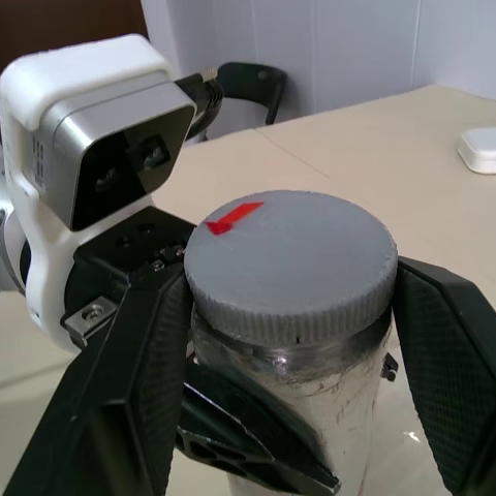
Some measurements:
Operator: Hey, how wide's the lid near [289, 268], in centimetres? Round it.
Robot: 5 centimetres
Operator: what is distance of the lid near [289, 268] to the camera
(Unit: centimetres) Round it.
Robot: 9 centimetres
